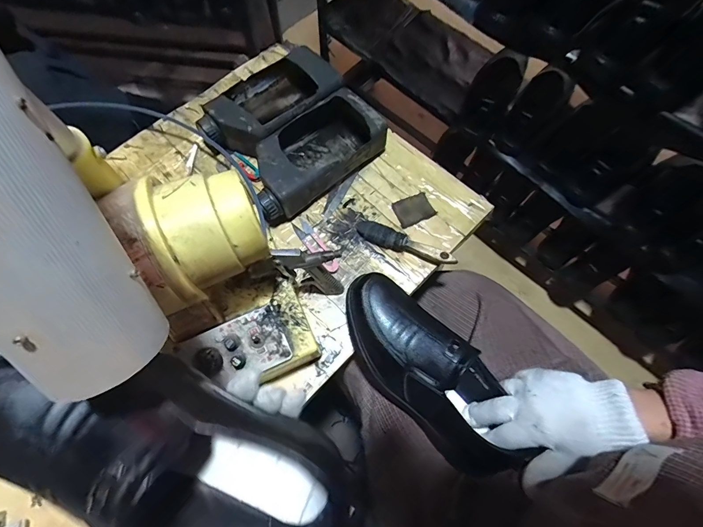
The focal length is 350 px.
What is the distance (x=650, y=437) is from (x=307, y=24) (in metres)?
1.610

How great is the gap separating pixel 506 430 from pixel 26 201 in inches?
16.72

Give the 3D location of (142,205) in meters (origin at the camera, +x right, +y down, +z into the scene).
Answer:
(-0.167, -0.046, 0.276)

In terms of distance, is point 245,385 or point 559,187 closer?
point 245,385

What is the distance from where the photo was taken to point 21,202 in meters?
0.132

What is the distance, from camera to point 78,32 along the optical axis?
1038 millimetres

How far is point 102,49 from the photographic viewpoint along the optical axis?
43.42 inches

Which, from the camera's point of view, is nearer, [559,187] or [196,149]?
[196,149]

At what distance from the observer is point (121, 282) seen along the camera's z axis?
16.8 centimetres

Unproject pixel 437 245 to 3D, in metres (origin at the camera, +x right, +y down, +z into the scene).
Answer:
(0.126, -0.027, 0.506)

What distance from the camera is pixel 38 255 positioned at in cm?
13.7

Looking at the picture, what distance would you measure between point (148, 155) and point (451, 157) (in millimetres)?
796

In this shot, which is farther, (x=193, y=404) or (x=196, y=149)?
(x=196, y=149)

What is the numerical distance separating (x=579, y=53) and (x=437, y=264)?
40.7cm

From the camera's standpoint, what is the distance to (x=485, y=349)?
19.11 inches

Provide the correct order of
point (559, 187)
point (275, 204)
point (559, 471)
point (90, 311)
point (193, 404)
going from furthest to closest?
point (559, 187)
point (275, 204)
point (559, 471)
point (193, 404)
point (90, 311)

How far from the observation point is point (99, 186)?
0.900ft

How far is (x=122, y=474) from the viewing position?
0.186 meters

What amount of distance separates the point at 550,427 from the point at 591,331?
0.781 metres

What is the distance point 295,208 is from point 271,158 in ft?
0.251

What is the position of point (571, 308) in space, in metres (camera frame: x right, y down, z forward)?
(0.619, 0.126, 0.972)

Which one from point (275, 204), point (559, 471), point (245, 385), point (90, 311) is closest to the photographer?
point (90, 311)

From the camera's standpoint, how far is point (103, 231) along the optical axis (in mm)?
167
